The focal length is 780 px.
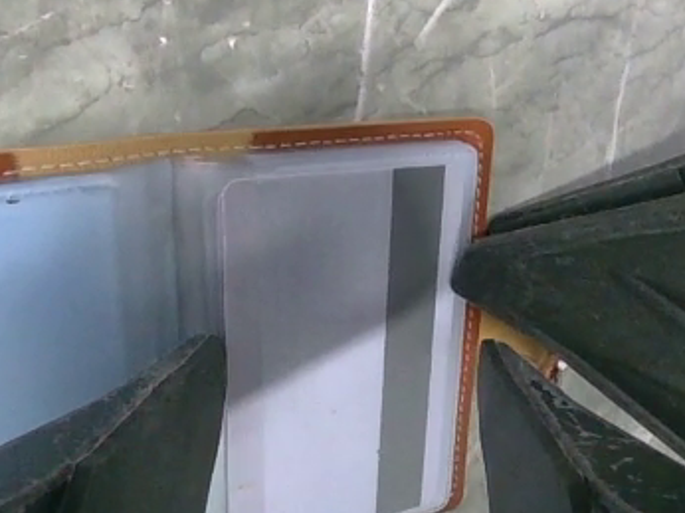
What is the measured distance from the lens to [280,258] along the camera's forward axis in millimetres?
156

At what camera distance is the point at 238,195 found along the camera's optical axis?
148mm

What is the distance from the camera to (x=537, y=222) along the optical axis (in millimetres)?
174

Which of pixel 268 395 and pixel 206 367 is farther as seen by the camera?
pixel 268 395

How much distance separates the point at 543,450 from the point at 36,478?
0.187ft

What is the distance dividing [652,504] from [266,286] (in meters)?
0.097

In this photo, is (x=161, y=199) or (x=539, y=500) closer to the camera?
(x=539, y=500)

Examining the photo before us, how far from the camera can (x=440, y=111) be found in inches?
6.71

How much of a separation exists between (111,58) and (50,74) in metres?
0.010

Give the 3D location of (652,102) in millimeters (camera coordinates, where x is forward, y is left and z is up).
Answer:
(200, -81, 41)

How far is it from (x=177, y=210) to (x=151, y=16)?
3.5 cm

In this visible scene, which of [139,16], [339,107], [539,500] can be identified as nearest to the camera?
[539,500]

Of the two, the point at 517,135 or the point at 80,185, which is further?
the point at 517,135

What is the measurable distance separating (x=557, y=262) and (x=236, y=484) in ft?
0.273

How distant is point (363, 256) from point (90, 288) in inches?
2.15

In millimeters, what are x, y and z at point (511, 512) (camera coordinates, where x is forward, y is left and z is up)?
(113, -25, -38)

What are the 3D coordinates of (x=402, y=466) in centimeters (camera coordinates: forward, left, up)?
(19.3, -1.5, -5.2)

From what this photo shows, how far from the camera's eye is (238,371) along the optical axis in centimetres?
16.0

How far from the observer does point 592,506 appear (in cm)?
7.3

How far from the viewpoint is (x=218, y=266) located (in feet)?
0.496

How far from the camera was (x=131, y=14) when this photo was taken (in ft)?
0.443

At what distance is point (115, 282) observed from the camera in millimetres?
148

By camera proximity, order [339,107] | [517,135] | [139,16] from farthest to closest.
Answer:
[517,135] > [339,107] > [139,16]
